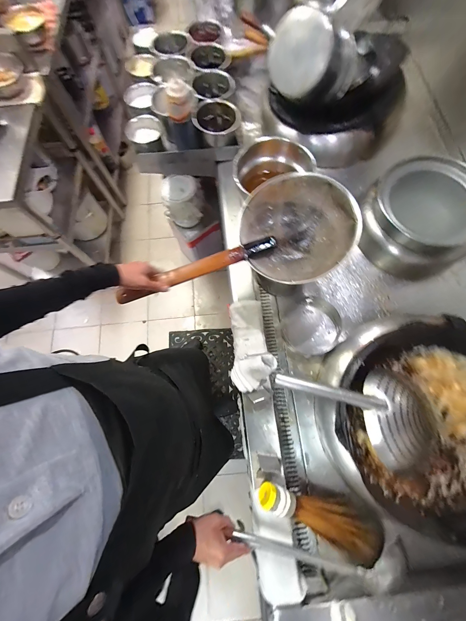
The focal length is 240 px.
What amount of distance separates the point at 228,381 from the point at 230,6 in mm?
1942

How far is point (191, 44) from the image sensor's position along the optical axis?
92.8 cm

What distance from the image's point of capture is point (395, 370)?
1.959 ft

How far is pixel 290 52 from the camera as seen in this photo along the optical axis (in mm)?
645

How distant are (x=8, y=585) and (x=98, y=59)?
8.005 ft

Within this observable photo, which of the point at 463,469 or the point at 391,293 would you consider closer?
the point at 463,469

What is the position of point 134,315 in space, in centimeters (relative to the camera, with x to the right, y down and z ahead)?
(-65.5, 3.6, 160.6)

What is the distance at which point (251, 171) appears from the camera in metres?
0.80

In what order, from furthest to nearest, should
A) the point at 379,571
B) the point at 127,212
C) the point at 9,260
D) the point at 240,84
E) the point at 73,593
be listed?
1. the point at 127,212
2. the point at 9,260
3. the point at 240,84
4. the point at 379,571
5. the point at 73,593

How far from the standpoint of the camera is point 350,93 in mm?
808

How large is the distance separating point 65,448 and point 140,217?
6.092 ft

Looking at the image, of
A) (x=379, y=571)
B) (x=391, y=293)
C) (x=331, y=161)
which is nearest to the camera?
(x=379, y=571)

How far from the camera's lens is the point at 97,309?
1.55 metres

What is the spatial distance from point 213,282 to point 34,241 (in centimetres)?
93.5

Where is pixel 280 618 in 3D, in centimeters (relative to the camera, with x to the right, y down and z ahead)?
(10.8, 70.0, 55.0)

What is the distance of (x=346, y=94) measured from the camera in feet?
2.67

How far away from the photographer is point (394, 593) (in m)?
0.55

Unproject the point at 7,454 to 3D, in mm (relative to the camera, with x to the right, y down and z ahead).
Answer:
(-158, 101, 170)

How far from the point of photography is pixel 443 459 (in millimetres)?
551

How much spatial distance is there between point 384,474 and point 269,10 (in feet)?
6.47

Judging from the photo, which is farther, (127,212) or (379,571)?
(127,212)

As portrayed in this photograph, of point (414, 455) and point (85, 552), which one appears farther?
point (414, 455)

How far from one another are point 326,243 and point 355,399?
15.11 inches
